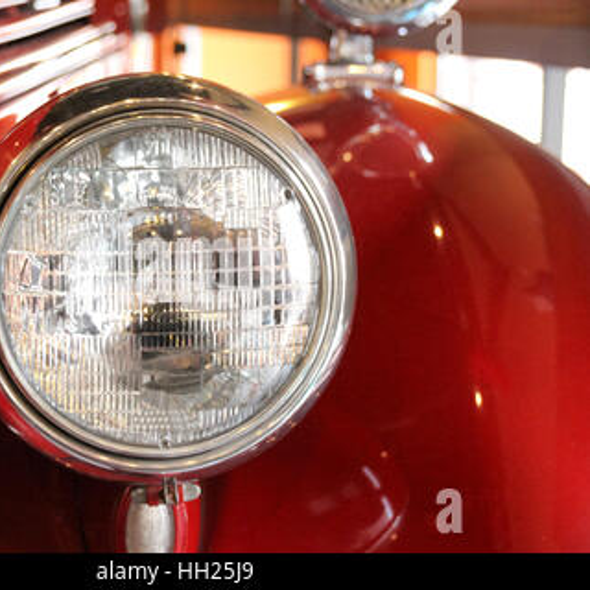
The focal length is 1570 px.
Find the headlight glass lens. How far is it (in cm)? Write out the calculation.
Position in the image: (153, 283)
Opposite edges: (32, 401), (275, 168)
Span in pixels = sqrt((275 - 32)^2 + (401 - 168)^2) = 337 px
Actual span: about 17.8 cm
Depth = focal length * actual span / span in pixels = 1570 * 17.8 / 337 = 82.9 cm
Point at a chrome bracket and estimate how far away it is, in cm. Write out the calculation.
Position in the image: (351, 65)
Opposite edges: (303, 70), (399, 65)
Span in pixels = sqrt((399 - 303)^2 + (70 - 65)^2) = 96 px
Actual span: about 7.7 cm
Depth = focal length * actual span / span in pixels = 1570 * 7.7 / 96 = 125.9 cm
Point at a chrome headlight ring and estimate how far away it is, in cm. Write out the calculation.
Position in the image: (142, 111)
Opposite edges: (98, 472), (194, 82)
Span in pixels = sqrt((194 - 98)^2 + (472 - 82)^2) = 402 px
Actual span: about 21.4 cm
Depth = focal length * actual span / span in pixels = 1570 * 21.4 / 402 = 83.6 cm
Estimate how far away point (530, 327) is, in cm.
99.3
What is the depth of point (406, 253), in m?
1.03
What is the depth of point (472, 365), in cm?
99.3
